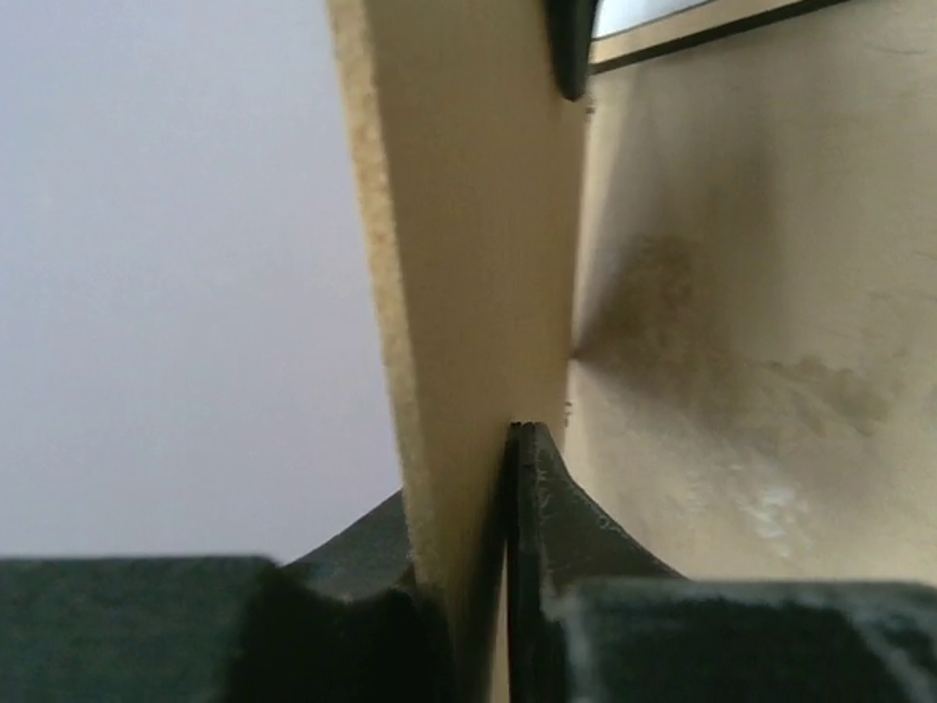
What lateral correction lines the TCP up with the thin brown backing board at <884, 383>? right by 19.4 centimetres
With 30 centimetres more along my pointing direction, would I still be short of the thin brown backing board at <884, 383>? no
